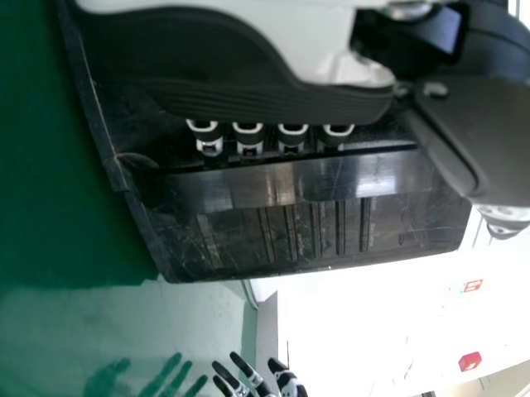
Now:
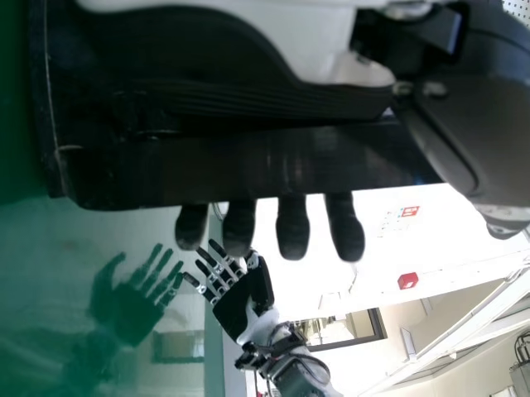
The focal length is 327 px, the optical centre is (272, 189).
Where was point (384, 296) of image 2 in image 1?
[444, 379]
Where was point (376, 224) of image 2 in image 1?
[437, 301]
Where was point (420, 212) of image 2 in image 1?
[483, 286]
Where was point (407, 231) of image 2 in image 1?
[469, 308]
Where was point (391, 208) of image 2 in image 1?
[453, 283]
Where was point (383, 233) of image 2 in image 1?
[443, 312]
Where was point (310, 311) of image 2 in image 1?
out of view
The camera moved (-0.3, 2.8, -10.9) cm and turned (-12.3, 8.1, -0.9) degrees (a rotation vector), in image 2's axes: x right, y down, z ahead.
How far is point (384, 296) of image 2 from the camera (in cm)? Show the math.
In image 1: (444, 379)
Lens distortion: too large to triangulate
Estimated depth ≈ 135.1 cm
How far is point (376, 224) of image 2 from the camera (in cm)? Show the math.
In image 1: (437, 301)
Lens distortion: too large to triangulate
Estimated depth ≈ 108.9 cm
